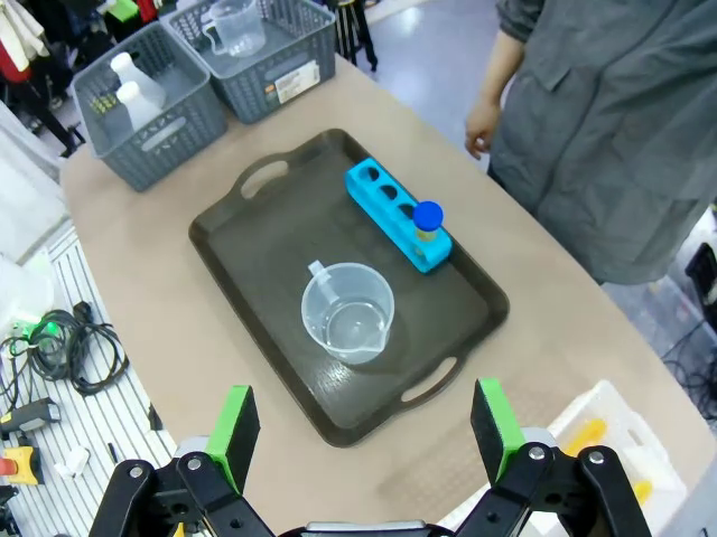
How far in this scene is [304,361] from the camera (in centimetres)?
50.8

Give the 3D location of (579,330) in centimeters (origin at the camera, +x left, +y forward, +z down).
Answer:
(-30.0, 49.6, 7.4)

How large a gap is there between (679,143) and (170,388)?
72.6cm

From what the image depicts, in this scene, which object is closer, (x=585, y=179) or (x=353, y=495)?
(x=353, y=495)

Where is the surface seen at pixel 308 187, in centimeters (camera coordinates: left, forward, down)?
(7.7, 60.1, -13.4)

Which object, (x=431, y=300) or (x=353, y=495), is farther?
(x=431, y=300)

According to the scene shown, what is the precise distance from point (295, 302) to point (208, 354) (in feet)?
0.461

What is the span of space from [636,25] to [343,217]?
47.3 centimetres

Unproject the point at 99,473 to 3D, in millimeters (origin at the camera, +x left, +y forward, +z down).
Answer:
(487, 586, 370)

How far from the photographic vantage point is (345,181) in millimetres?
572

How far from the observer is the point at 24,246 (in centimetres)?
146.8

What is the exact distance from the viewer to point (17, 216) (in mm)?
1346

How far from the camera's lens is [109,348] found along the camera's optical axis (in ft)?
2.208

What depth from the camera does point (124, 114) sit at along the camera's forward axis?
0.708 m

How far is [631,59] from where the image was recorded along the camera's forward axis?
347 millimetres

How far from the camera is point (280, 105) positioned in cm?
66.9

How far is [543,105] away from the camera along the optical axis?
19.84 inches

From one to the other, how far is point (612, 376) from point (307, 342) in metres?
0.416

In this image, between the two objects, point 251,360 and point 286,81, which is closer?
point 251,360

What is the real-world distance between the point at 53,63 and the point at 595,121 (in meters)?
2.851

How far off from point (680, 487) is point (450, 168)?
1.882ft
